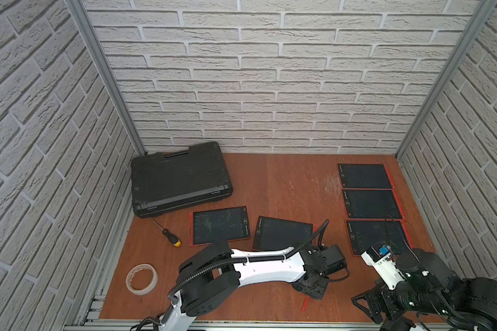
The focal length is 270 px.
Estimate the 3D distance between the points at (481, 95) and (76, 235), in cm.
129.8
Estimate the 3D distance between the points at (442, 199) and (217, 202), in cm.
83.8
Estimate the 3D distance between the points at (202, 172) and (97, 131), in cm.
38.7
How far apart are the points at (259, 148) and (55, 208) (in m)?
0.792
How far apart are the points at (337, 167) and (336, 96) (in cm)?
30.8
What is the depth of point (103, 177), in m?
0.964
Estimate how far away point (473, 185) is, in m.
0.837
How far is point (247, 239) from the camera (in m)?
0.973
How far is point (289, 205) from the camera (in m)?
1.063
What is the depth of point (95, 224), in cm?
91.6
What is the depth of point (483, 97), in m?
0.810
